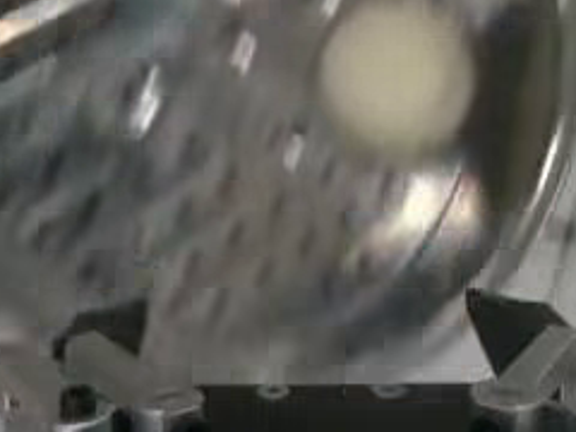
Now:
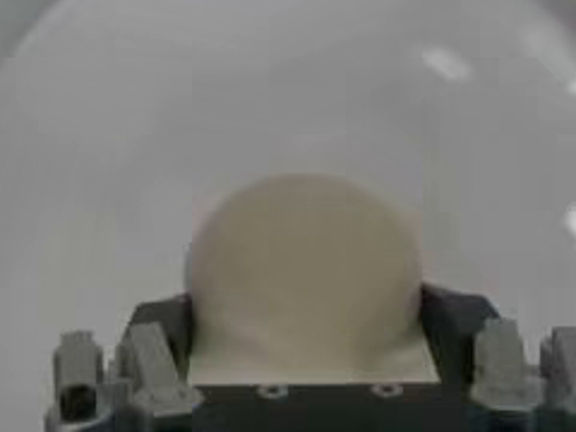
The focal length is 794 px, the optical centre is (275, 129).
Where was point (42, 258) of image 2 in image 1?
out of view
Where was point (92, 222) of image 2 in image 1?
out of view
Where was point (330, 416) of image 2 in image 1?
on the gripper
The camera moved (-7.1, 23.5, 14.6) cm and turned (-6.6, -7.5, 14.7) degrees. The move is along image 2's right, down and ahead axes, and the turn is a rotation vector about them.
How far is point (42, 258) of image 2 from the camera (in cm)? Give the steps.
Match in image 1: out of view, so can't triangulate
Depth by eye ≈ 32.4 cm
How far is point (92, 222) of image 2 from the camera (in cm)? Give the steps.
Match in image 1: out of view, so can't triangulate
Depth by eye ≈ 32.9 cm
